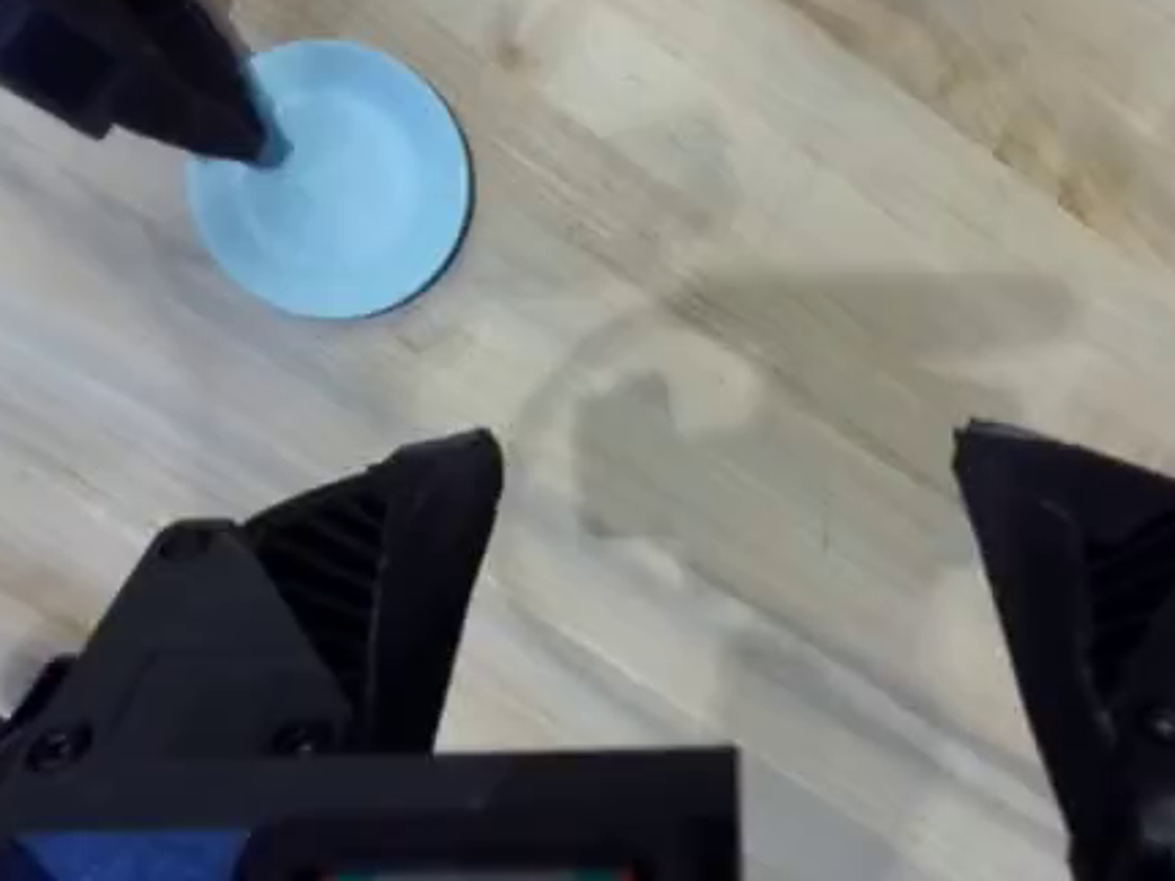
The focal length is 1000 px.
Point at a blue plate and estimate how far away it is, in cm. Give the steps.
Position in the image: (331, 227)
Edge pixels: (268, 299), (406, 70)
Size in pixels = sqrt((406 - 268)**2 + (299 - 70)**2) = 267 px
Actual size ~ 11.2 cm
Depth = focal length * actual size / size in pixels = 1000 * 11.2 / 267 = 41.9 cm
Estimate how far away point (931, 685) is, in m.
0.459
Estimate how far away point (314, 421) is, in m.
0.432
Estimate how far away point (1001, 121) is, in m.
0.434
